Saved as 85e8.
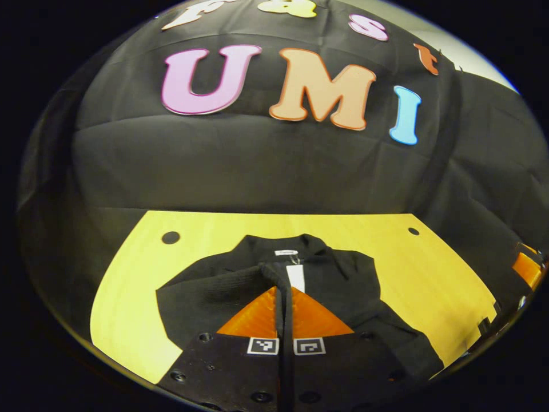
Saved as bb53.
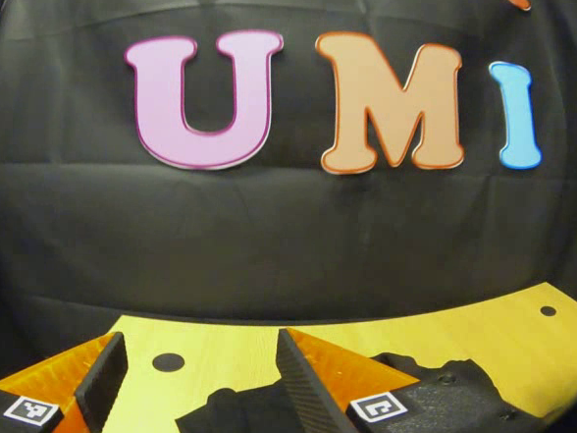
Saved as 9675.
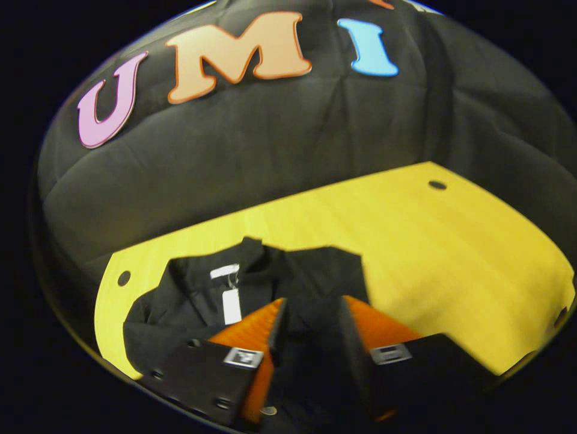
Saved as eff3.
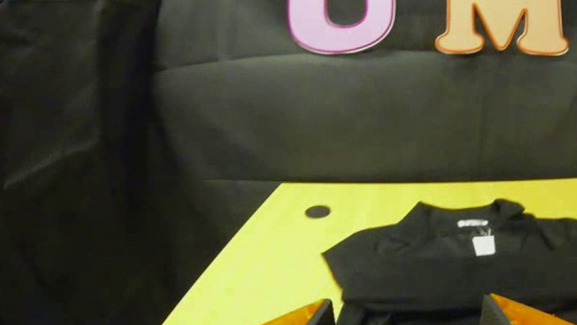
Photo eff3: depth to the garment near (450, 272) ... 11.9 in.
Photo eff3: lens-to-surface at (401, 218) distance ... 20.2 in.
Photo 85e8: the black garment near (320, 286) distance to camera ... 12.5 in.
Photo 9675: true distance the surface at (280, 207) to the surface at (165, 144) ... 13.1 in.
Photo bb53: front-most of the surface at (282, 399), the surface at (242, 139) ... The surface at (282, 399).
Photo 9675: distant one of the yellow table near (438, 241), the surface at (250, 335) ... The yellow table near (438, 241).
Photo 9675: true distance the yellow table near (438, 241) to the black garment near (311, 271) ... 8.6 in.
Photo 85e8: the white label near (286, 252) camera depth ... 16.5 in.
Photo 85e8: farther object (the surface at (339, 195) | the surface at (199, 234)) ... The surface at (339, 195).
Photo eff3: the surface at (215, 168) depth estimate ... 35.4 in.
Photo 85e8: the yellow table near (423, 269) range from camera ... 14.1 in.
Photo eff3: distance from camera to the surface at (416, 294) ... 10.9 in.
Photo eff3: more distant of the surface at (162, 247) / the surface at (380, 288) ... The surface at (162, 247).
